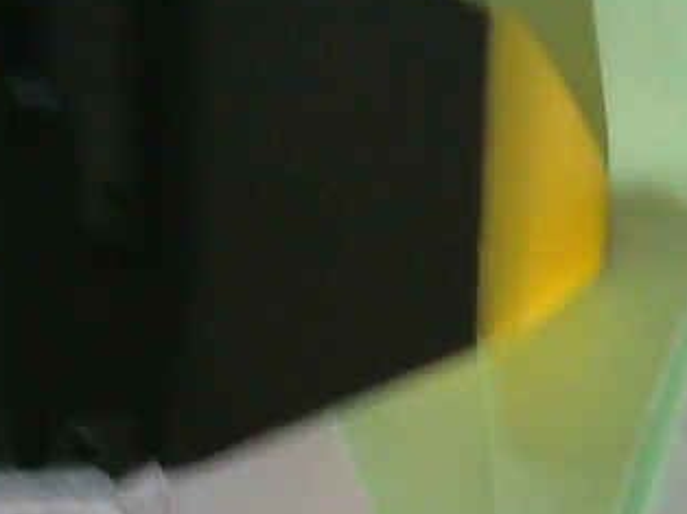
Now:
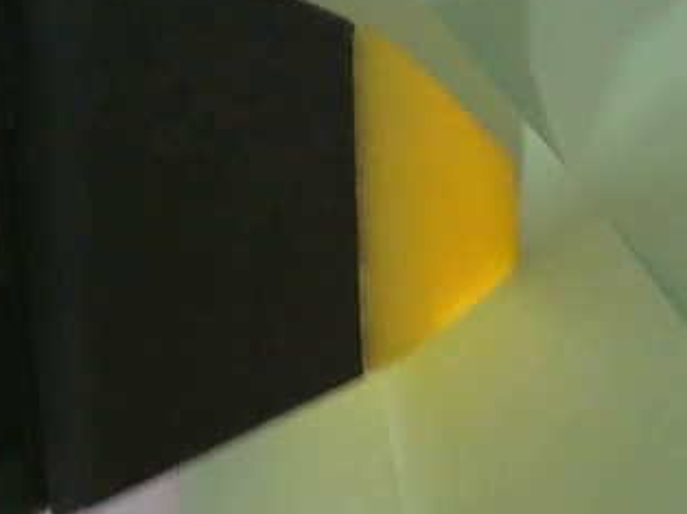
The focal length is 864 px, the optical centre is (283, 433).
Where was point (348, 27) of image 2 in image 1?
moved
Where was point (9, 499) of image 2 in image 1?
moved
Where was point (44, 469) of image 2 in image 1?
moved
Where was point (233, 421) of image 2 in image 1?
moved
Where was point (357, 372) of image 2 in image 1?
moved
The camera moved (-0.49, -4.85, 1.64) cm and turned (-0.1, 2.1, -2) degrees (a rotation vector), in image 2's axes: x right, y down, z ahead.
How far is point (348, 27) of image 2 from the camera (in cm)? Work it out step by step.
In image 1: it moved, so can't triangulate
Depth by eye: about 8.5 cm
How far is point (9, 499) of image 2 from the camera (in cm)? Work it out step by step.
In image 1: it moved, so can't triangulate
Depth by eye: about 8.9 cm
